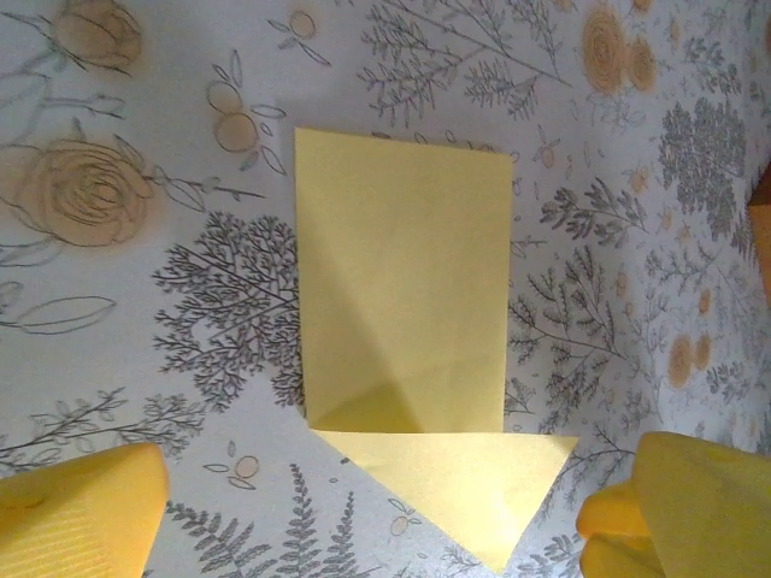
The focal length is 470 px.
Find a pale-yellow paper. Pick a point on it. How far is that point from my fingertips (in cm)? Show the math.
Where the fingertips would meet: at (398, 461), depth ≈ 9.4 cm
Pale-yellow paper: at (405, 222), depth ≈ 17.7 cm
Forward = object depth - fingertip depth = 17.7 - 9.4 = 8.3 cm
Right of the fingertips ≈ 0.4 cm
Down from the fingertips ≈ -6.0 cm
Straight-line distance = √(forward² + right² + down²) = √(8.3² + 0.4² + (-6.0)²) = 10.2 cm
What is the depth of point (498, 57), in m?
0.201
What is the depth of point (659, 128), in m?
0.294
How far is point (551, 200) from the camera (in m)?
0.231
